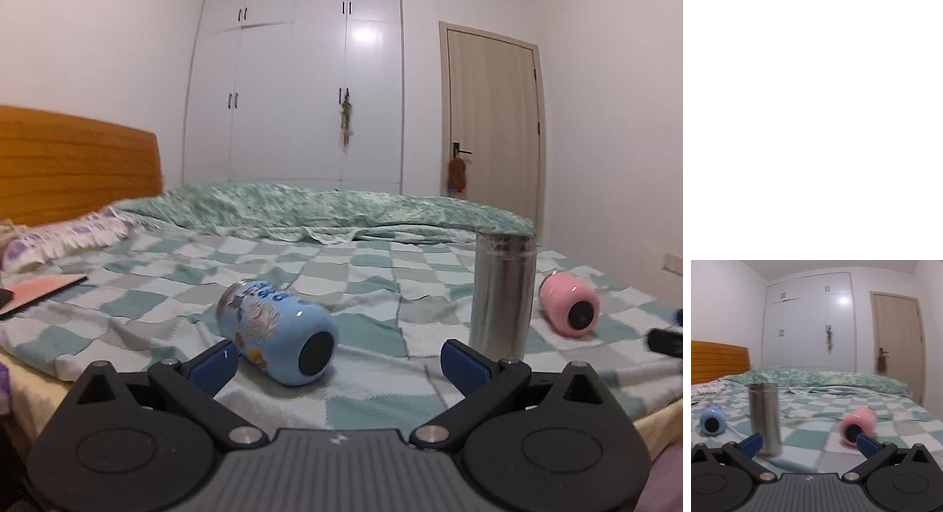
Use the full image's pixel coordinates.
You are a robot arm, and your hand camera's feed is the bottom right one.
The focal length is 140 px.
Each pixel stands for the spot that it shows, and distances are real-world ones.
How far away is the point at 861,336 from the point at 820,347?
2.247 feet

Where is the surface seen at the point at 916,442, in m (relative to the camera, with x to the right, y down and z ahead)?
(0.257, 0.135, 0.281)

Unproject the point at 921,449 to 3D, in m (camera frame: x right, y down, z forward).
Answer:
(0.068, 0.038, 0.067)

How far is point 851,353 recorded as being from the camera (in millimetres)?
2214

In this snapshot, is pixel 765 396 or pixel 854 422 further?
pixel 854 422

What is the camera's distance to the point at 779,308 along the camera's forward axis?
248.1 centimetres

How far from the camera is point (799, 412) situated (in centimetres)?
57.9

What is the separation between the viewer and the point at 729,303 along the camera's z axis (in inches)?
65.84

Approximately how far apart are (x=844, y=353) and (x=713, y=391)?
1.888 m

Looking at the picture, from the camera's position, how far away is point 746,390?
1.042 metres

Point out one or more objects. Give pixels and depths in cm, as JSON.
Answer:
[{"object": "wooden headboard", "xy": [699, 362], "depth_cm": 125.3}]

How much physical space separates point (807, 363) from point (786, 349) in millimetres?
477

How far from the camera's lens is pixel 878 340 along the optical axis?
2.088 meters

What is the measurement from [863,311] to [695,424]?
252.9cm

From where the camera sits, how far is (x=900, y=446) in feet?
0.929

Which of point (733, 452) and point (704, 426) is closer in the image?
point (733, 452)

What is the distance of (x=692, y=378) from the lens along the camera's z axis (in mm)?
1147

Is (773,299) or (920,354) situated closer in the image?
(920,354)
